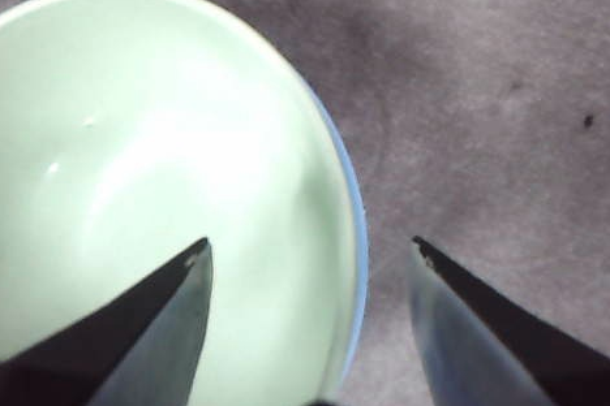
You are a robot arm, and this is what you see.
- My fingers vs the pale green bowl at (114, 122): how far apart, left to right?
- Left by 2.6 in.
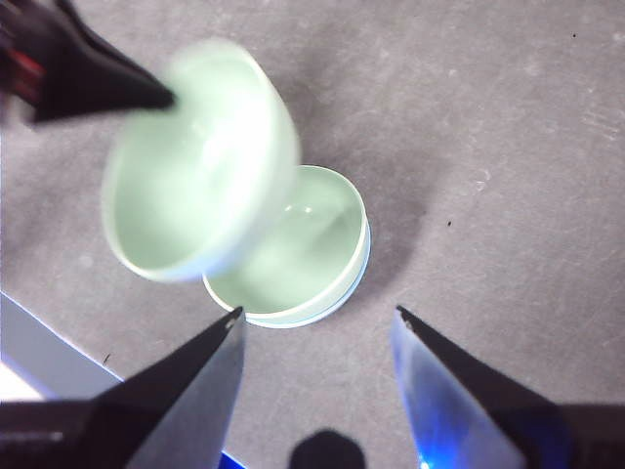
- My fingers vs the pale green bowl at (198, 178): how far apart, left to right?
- Left by 3.2 in.
